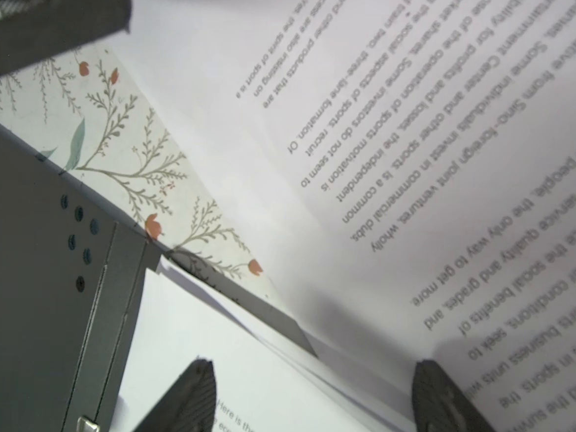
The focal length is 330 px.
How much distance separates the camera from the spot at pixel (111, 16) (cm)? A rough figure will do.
Close to 8 centimetres.
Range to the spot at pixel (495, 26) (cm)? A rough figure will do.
Maybe 8 centimetres.
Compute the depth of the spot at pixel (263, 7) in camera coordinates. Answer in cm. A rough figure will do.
12 centimetres, roughly.
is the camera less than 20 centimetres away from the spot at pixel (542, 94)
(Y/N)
Y
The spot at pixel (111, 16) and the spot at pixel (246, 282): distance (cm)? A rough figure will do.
That's roughly 9 centimetres.
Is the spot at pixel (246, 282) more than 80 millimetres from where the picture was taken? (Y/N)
Y
